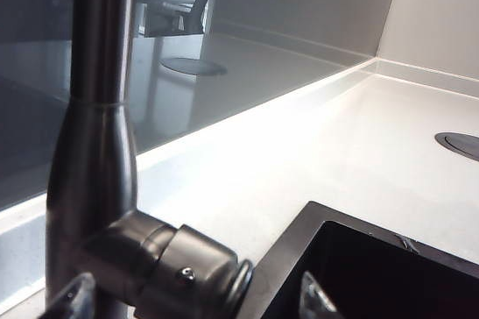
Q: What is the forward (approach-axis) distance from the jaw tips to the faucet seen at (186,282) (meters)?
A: 0.048 meters
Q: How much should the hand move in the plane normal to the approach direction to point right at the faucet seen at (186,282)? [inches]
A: 0.4 inches to the left, 2.1 inches down
